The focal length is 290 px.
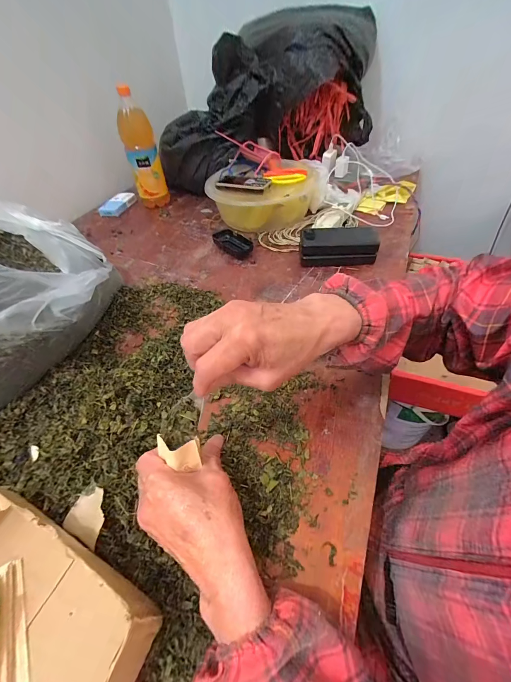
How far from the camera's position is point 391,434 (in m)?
1.050

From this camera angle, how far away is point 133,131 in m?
0.758

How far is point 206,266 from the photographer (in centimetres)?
64.5

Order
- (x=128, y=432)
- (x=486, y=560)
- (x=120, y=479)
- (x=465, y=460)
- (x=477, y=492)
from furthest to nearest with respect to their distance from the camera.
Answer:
(x=128, y=432), (x=120, y=479), (x=465, y=460), (x=477, y=492), (x=486, y=560)

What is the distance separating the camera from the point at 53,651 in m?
0.251

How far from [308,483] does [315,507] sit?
25 millimetres

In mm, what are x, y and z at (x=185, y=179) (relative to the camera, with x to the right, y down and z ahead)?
(-218, -500, 907)

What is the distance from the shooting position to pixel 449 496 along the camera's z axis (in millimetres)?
291

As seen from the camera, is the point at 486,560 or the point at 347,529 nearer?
the point at 486,560

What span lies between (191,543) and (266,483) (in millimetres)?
118

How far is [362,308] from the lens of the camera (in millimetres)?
280

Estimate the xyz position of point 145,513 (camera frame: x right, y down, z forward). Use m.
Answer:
(-0.094, 0.148, 0.250)

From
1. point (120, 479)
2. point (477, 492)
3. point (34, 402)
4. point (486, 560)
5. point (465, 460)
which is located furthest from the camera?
point (34, 402)

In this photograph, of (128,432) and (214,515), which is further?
(128,432)

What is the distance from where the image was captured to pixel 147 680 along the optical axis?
0.239m

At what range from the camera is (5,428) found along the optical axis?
1.277 feet

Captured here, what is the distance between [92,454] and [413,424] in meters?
0.971

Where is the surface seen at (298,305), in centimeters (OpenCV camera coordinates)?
(4.0, -3.3, 27.3)

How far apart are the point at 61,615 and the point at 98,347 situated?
330 mm

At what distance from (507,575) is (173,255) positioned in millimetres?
704

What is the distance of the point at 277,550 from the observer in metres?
0.296

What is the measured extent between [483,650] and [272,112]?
3.259 ft
